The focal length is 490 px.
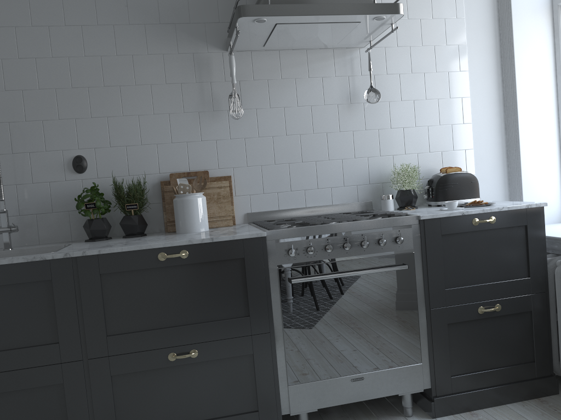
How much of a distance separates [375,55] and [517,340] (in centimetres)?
182

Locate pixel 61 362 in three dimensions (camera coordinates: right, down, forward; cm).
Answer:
(-95, 66, 210)

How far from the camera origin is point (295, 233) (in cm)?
230

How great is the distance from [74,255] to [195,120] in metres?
1.07

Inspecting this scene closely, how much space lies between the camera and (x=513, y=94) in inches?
122

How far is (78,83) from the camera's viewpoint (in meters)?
2.65

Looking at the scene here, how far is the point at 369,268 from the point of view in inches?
93.5

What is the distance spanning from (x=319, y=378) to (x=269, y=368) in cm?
25

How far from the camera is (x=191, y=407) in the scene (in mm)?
2227

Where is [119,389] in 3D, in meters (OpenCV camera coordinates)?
(-0.72, 0.80, 2.16)

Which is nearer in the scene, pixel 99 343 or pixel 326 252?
pixel 99 343

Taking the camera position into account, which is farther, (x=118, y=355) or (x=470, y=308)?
(x=470, y=308)

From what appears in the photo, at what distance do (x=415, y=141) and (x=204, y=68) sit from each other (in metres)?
1.37

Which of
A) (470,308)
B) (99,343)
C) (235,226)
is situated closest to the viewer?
(99,343)

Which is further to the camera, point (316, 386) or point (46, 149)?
point (46, 149)

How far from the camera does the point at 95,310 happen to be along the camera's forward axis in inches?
83.4

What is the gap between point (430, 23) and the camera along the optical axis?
10.00 feet

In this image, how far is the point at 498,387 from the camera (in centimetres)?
252

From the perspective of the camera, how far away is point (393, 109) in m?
3.02

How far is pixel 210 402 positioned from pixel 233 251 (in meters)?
0.71

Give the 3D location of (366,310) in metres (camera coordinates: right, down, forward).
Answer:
(0.42, 0.49, 2.38)

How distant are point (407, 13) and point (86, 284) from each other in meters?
2.42

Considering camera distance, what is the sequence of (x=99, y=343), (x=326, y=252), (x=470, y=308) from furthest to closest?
(x=470, y=308) > (x=326, y=252) > (x=99, y=343)
